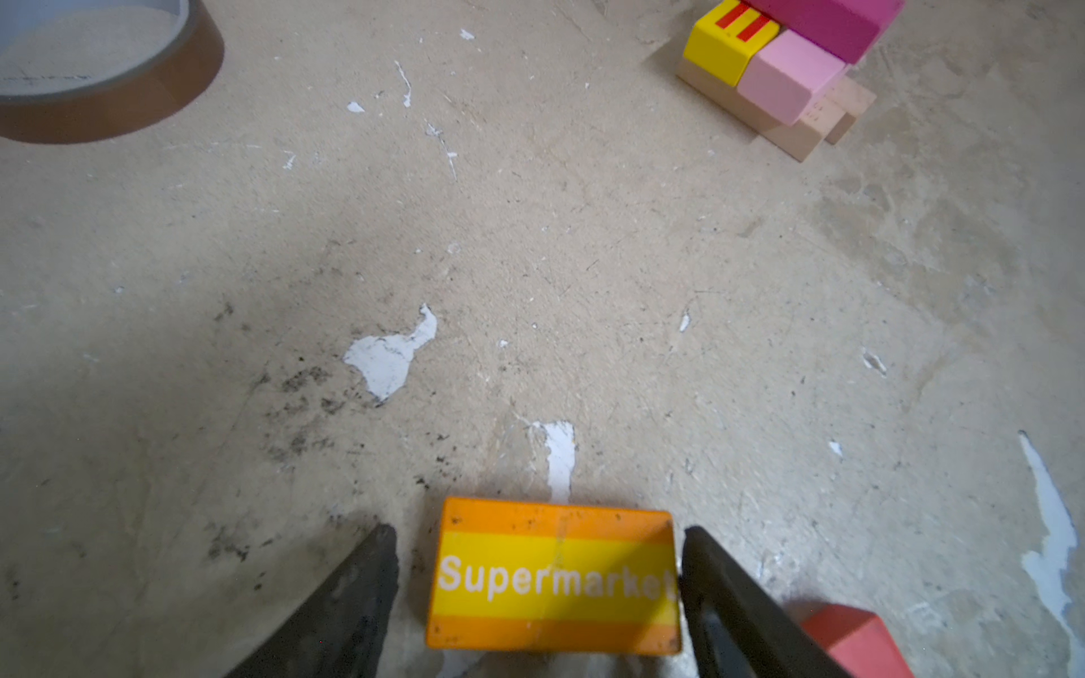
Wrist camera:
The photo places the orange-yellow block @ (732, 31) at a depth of 6 inches.
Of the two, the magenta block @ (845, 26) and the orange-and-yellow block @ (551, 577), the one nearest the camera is the orange-and-yellow block.
